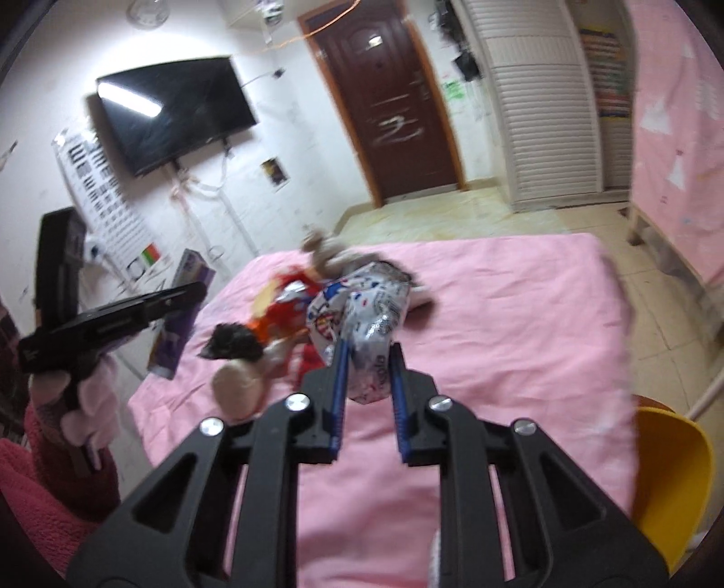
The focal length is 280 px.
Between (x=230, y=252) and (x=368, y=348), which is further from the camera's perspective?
(x=230, y=252)

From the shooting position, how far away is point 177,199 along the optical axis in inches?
39.89

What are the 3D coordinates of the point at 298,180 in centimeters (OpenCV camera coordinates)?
(-52.4, -80.5, 200.1)

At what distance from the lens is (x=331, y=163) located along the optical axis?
96.88 inches

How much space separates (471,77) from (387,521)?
1.990 metres

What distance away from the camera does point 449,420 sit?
0.071m

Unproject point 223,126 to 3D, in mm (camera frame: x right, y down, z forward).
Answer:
(-785, -869, 1196)

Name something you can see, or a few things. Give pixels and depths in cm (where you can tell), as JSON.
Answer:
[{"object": "black plastic bag", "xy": [232, 342], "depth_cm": 24.0}, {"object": "crumpled white plastic wrapper", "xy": [363, 317], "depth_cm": 12.1}, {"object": "yellow chair", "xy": [669, 478]}]

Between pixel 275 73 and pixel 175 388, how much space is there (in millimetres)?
1887

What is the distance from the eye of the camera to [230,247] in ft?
4.318

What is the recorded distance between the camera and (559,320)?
0.601ft

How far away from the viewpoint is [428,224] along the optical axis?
6.742 ft

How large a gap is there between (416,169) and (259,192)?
1458mm

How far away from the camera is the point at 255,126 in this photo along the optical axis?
154.4 centimetres

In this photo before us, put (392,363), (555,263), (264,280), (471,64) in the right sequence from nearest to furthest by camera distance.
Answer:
(392,363)
(555,263)
(264,280)
(471,64)

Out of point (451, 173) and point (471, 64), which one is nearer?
point (471, 64)

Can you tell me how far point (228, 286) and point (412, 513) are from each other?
1.543 ft

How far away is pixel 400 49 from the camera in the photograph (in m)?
1.670
